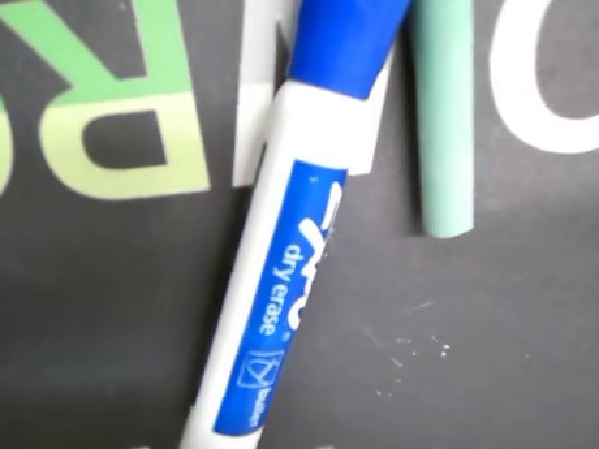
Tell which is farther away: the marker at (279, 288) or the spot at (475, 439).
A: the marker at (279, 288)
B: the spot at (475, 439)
B

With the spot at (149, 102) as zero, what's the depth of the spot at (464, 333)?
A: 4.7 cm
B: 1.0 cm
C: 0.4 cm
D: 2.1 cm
D

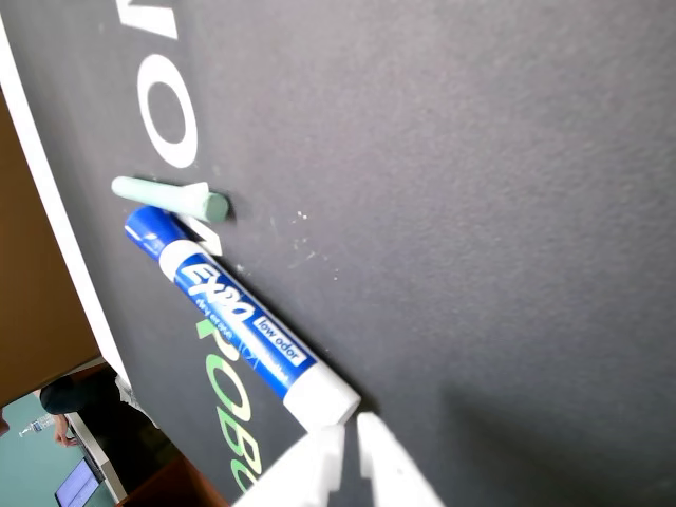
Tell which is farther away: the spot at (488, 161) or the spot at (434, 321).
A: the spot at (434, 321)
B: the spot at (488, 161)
A

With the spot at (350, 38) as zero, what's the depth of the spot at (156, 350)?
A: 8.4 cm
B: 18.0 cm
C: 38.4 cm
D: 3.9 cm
B

